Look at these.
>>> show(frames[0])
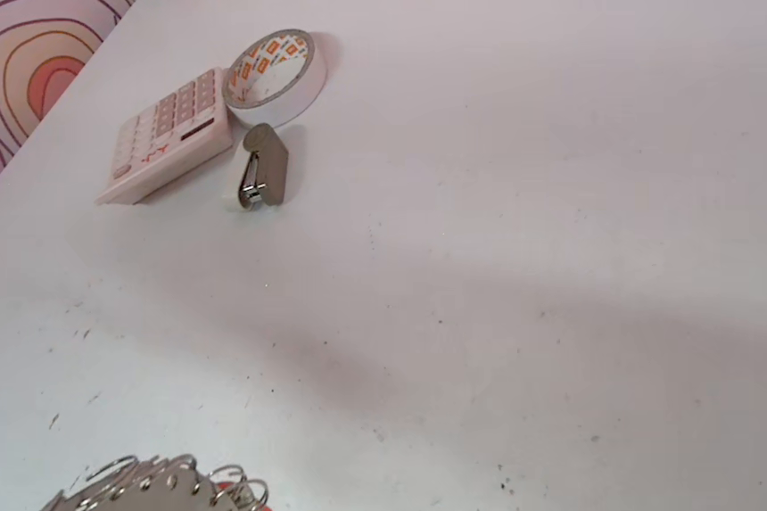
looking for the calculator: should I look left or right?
Left
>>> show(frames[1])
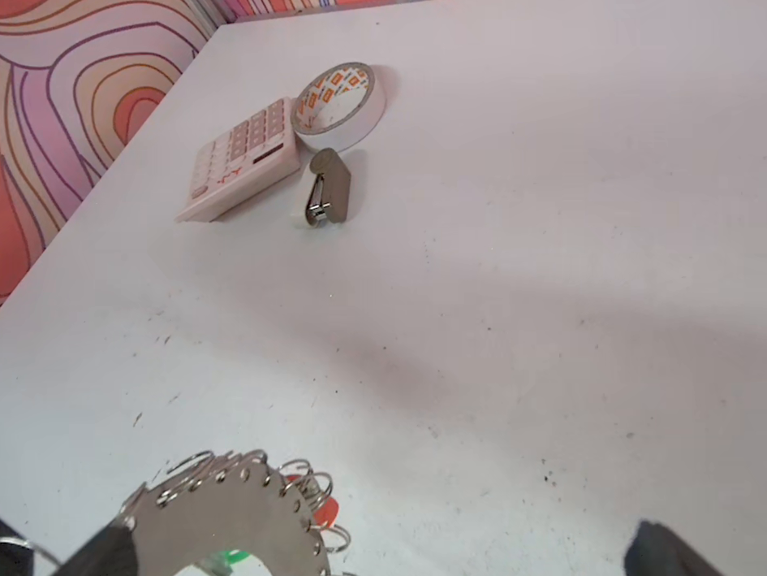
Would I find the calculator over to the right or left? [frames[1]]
Left
